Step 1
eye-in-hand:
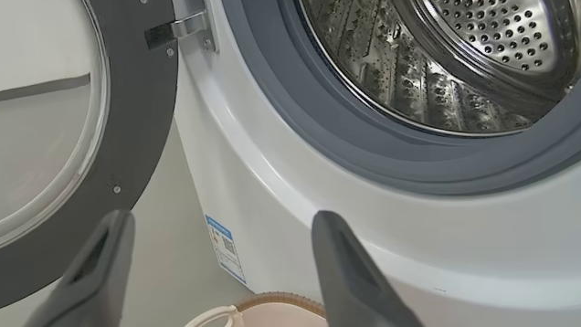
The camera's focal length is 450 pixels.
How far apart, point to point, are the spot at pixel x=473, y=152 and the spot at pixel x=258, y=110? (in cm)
Estimated: 19.3 cm.
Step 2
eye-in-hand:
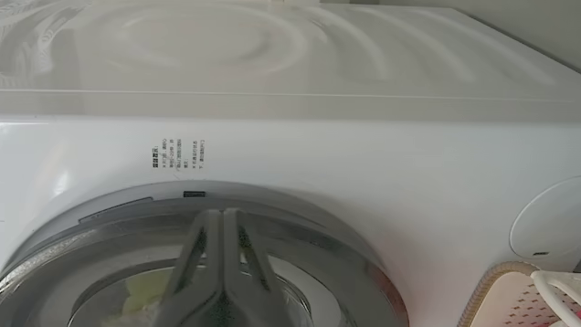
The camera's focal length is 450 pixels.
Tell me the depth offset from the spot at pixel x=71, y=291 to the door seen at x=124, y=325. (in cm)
Around 7.0 cm deeper.
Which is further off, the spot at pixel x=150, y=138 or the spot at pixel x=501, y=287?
The more distant is the spot at pixel x=501, y=287.
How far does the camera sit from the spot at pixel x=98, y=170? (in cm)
About 35.3 cm.
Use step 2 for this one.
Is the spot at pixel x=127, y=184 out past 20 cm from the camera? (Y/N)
Y
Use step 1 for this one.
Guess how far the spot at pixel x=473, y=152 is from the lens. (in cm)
Somewhere near 29.2 cm.
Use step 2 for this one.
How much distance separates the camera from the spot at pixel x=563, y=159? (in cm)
42.5 cm.
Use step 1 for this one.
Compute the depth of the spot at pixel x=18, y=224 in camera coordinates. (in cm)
I'd say 36.8 cm.
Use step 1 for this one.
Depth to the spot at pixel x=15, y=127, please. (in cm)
Somewhere near 35.1 cm.
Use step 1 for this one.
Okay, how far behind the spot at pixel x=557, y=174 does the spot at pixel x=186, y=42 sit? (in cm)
It's 16.0 cm deeper.
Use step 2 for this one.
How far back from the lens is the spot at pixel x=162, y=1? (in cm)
Roughly 62.4 cm from the viewpoint.
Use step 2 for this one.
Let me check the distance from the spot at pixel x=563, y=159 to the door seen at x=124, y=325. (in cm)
About 45.0 cm.
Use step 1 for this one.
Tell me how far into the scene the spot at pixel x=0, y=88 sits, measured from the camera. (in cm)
Somewhere near 33.4 cm.
